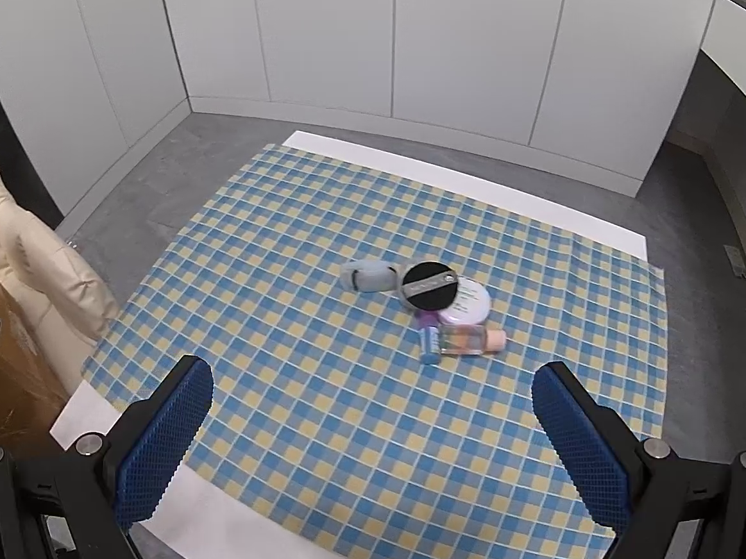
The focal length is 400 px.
0.12 meters wide hole, the black round compact near (426, 286) pass or not
yes
What's the depth to the blue-and-yellow checked cloth near (426, 474)?
It's about 0.284 meters away.
What's the camera depth reading for the black round compact near (426, 286)?
About 0.368 meters.
